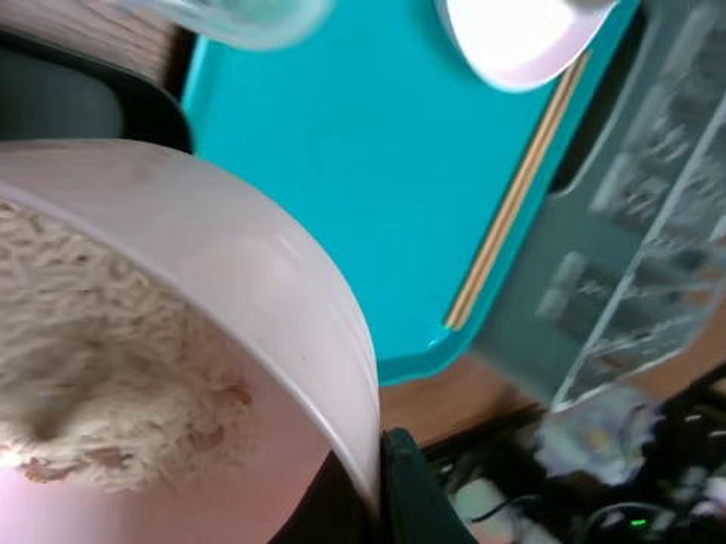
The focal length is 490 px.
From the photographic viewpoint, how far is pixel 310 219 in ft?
0.886

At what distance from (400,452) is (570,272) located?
0.359 metres

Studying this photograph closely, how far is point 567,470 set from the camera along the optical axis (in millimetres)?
543

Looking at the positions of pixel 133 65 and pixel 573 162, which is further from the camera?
pixel 573 162

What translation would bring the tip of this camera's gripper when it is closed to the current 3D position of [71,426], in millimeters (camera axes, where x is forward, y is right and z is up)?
(20, -69, -2)

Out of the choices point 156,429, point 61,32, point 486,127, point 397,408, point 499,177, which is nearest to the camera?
point 156,429

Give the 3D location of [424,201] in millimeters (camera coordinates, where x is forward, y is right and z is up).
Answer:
(327, 41, 47)

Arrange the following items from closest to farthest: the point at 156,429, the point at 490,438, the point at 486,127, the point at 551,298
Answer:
the point at 156,429, the point at 486,127, the point at 551,298, the point at 490,438

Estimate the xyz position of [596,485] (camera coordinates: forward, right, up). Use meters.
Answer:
(0.526, 0.256, -0.234)

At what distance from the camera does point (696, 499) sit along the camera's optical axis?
17.96 inches

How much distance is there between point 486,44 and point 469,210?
12.1 centimetres

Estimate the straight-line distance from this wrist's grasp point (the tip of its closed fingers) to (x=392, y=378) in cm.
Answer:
29.5

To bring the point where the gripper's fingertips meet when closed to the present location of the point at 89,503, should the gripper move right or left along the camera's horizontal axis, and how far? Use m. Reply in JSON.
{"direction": "left", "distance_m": 0.069}

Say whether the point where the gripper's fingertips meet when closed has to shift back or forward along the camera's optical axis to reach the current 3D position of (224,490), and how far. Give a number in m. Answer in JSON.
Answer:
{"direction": "forward", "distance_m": 0.026}

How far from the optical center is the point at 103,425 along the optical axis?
11.6cm

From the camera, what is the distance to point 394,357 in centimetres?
39.5

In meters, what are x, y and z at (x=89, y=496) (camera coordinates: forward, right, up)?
(0.121, -0.067, -0.055)

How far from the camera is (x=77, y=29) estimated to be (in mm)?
165

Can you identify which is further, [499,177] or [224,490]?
[499,177]

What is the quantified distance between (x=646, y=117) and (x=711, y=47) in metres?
0.058

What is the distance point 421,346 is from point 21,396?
33.0 cm

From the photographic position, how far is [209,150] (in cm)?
21.4

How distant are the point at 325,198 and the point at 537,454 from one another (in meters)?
0.476

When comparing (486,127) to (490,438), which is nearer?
(486,127)

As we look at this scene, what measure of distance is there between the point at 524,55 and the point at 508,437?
18.38 inches

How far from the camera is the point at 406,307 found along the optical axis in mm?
373

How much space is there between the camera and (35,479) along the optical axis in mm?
117
